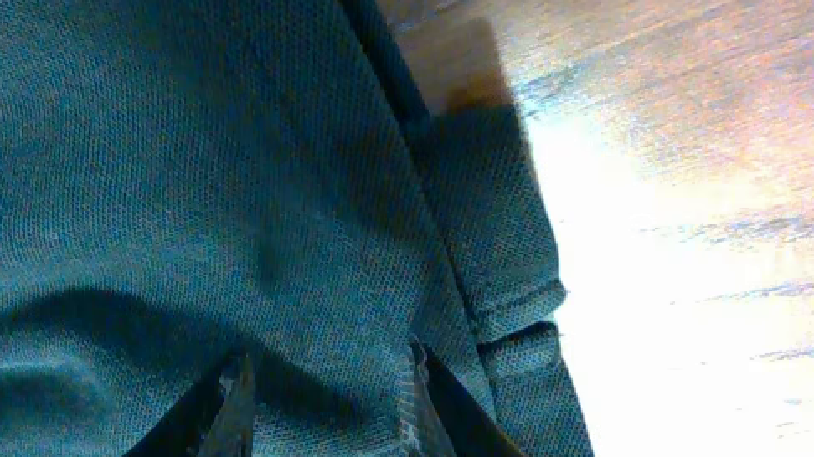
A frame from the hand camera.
In the wrist camera view, aligning the jaws with the dark cloth seen at (138, 179) takes a move of 3 cm to the left and 3 cm up.
The picture puts the dark cloth seen at (138, 179) at a depth of 10 cm.
